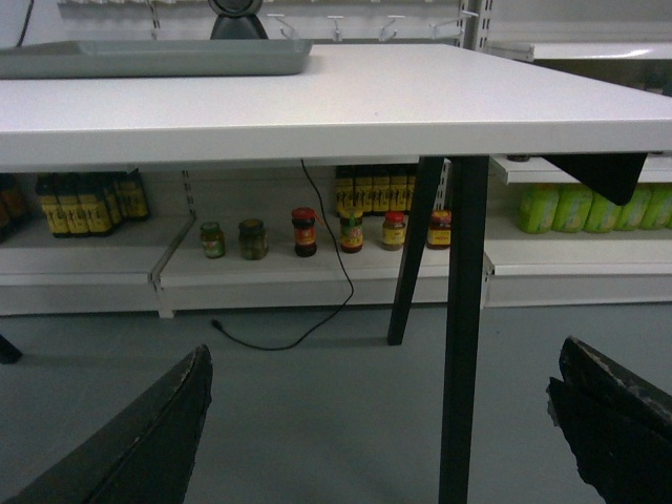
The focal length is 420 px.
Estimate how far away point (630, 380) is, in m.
0.083
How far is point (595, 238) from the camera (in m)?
1.347
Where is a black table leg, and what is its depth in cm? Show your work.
Pixel: (465, 314)
Endpoints: (447, 329), (478, 330)
Size in the image = sqrt((478 - 447)^2 + (330 - 329)^2) = 31 px
Real size: about 3.9 cm
Distance from the camera = focal length * real size / size in the image = 420 * 3.9 / 31 = 52.8 cm
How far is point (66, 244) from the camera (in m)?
1.308
